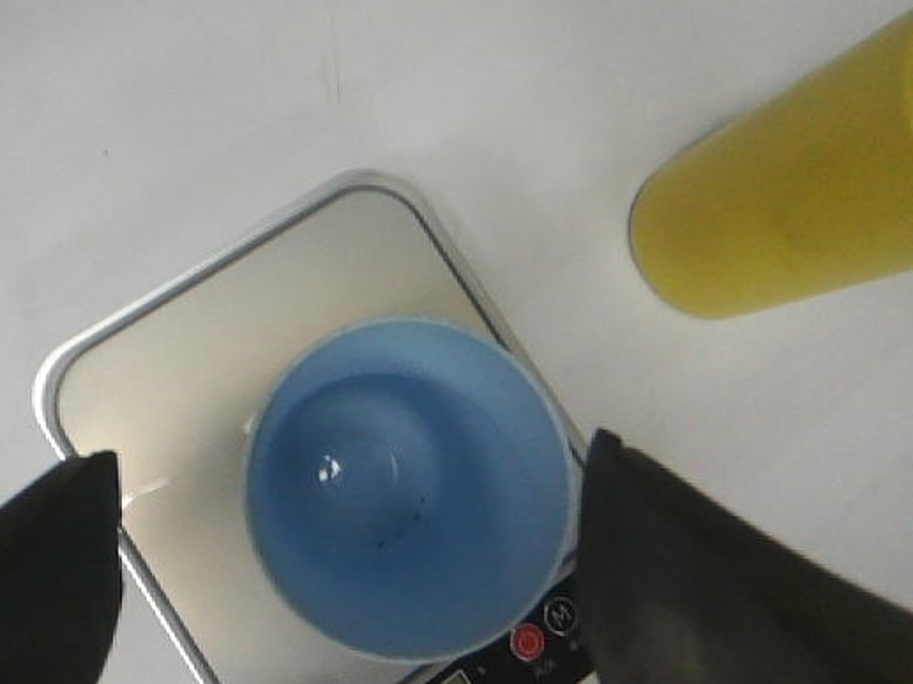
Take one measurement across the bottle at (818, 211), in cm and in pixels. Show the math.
Real size: about 6.0 cm
Edge pixels: (756, 109), (862, 282)
Size in pixels = sqrt((862 - 756)^2 + (282 - 109)^2) = 203 px
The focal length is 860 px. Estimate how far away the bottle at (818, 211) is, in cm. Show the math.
Distance from the camera = focal length * real size / size in pixels = 860 * 6.0 / 203 = 25.4 cm
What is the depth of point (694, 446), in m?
0.32
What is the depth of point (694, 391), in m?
0.32
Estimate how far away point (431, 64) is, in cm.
33.1
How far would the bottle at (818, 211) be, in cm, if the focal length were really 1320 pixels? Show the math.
Distance from the camera = focal length * real size / size in pixels = 1320 * 6.0 / 203 = 39.0 cm
